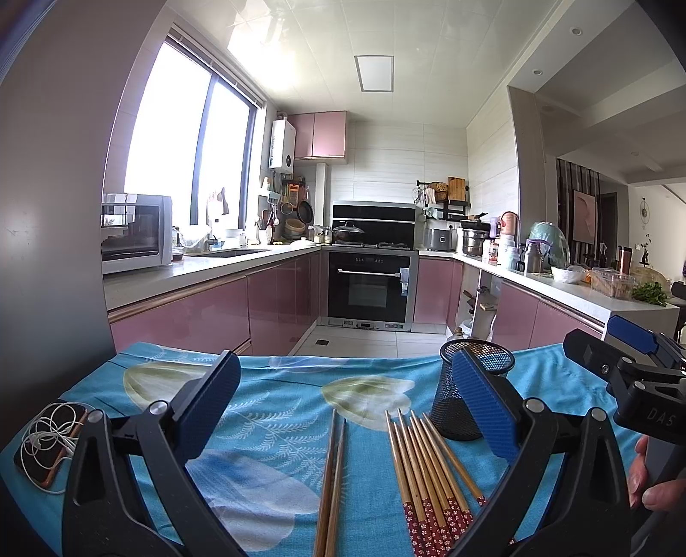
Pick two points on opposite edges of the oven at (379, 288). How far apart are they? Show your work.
True size ≈ 86.8 cm
Edges: (327, 285), (415, 291)
Size in the image = √((415 - 327)² + (291 - 285)²) = 88 px
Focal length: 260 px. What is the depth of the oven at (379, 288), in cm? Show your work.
Distance = focal length × true size / size in the image = 260 × 86.8 / 88 = 256.5 cm
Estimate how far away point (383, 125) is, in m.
2.77
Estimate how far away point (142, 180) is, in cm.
108.5
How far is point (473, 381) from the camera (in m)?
0.09
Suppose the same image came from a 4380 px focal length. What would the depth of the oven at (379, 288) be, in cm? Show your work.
Distance = focal length × true size / size in the image = 4380 × 86.8 / 88 = 4320.3 cm
